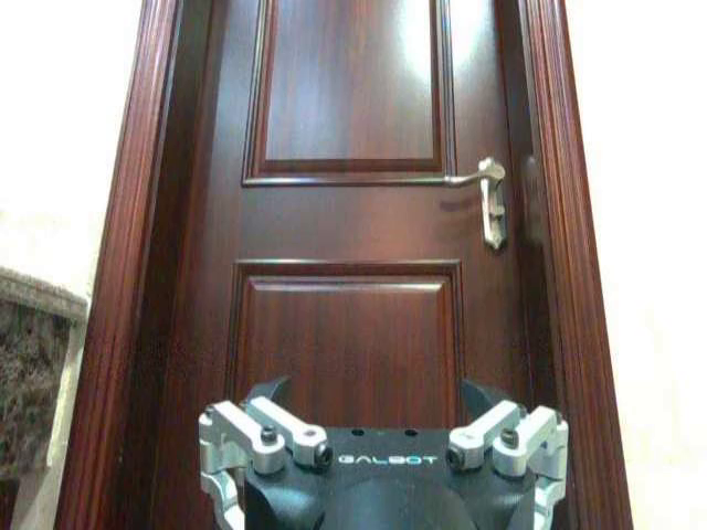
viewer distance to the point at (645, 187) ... 61.8 centimeters
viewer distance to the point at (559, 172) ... 61.9 centimeters
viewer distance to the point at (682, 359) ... 55.7 centimeters
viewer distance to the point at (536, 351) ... 63.6 centimeters
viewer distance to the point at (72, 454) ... 53.8 centimeters
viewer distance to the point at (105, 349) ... 57.3 centimeters
